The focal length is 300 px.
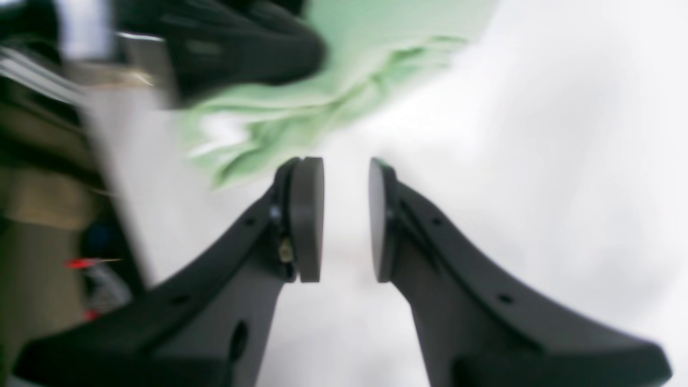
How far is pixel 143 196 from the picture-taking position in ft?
0.879

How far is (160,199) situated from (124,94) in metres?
0.151

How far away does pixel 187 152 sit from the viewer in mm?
259

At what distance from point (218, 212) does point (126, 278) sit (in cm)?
55.0

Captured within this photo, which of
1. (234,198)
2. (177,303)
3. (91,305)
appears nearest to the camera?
(177,303)

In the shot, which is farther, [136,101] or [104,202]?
[104,202]

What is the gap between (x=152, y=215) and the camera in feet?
0.843

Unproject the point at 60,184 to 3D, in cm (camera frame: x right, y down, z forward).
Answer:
(-72.0, -2.4, 73.7)

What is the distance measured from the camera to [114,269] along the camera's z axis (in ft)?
2.069

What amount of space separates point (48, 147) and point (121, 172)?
67.7 cm

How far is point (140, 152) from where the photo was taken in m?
0.285

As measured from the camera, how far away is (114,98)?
328 millimetres

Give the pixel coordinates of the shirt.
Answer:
(332, 97)

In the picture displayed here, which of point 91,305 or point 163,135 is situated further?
point 91,305

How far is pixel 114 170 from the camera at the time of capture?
293 mm

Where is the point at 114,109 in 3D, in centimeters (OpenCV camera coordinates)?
(-25.2, -9.2, 32.0)

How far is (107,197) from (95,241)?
109mm

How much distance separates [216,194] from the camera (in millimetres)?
236
